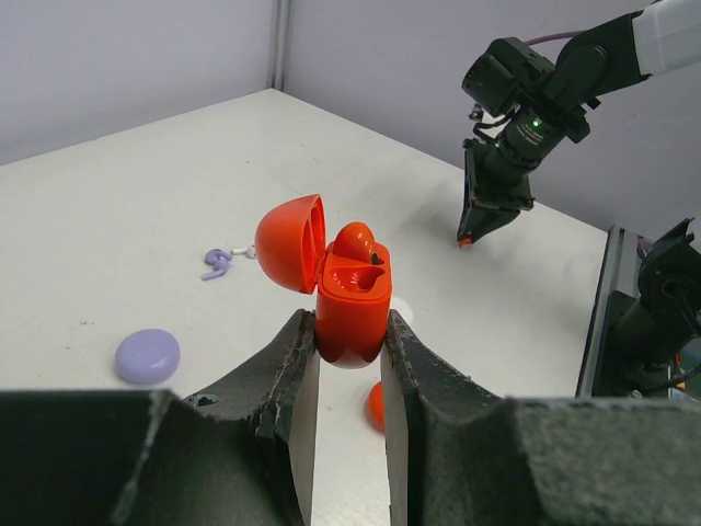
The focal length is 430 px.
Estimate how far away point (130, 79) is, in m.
0.64
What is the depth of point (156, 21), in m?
0.64
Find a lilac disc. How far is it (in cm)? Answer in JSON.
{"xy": [147, 356], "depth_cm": 34.8}
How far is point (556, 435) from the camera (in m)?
0.03
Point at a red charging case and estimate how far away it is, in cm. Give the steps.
Location: (352, 271)
Edges: (286, 202), (381, 343)
Size in the image = √((381 − 286)² + (343 − 202)²) = 170 px
True size ≈ 4.7 cm
Depth = focal length × true size ÷ size in the image = 430 × 4.7 ÷ 170 = 11.9 cm
